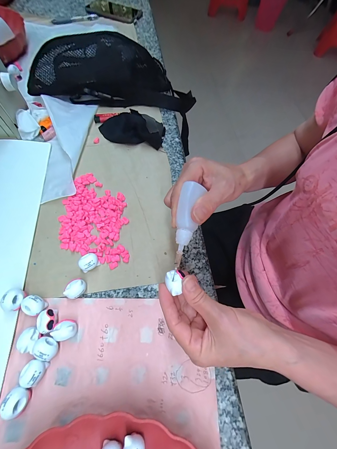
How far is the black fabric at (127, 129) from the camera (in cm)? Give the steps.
Edges: (100, 125), (164, 136)
Physical span ≈ 12.6 cm
Apparent span = √((164 - 100)² + (136 - 125)²) = 65 px
Focal length ≈ 200 px
Depth = focal length · physical span / apparent span = 200 · 12.6 / 65 = 38.8 cm
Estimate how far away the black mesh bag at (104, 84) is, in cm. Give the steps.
Edges: (38, 50), (190, 109)
Physical span ≈ 35.7 cm
Apparent span = √((190 - 38)² + (109 - 50)²) = 163 px
Depth = focal length · physical span / apparent span = 200 · 35.7 / 163 = 43.8 cm
